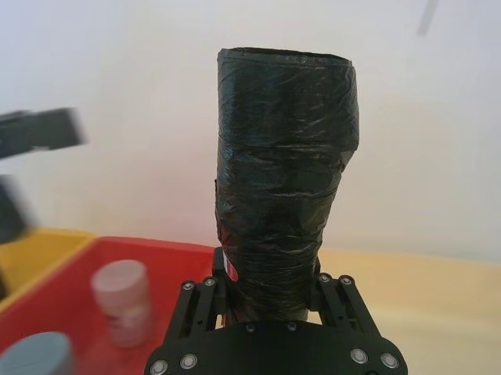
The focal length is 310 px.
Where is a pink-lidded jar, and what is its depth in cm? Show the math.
Location: (120, 287)
Endpoints: (114, 261), (138, 344)
Size in the image = sqrt((138 - 114)^2 + (344 - 261)^2) = 86 px
True size ≈ 9.0 cm
Depth = focal length * true size / size in the image = 310 * 9.0 / 86 = 32.4 cm
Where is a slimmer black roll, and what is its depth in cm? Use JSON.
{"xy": [290, 107], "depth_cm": 9.2}
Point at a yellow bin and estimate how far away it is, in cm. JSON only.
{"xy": [28, 259], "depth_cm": 45.6}
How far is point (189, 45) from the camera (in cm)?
38.5
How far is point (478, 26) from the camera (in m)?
0.32
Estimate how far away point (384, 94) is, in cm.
35.5
